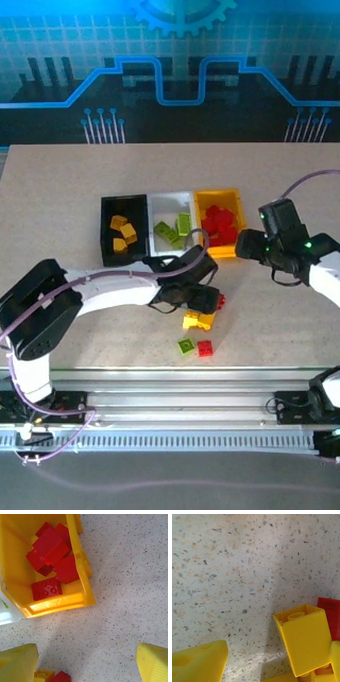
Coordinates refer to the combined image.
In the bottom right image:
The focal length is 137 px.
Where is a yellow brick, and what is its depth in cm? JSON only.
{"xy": [306, 643], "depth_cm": 8.8}
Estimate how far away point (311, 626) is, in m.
0.088
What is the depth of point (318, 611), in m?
0.089
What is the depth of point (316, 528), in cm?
11.7
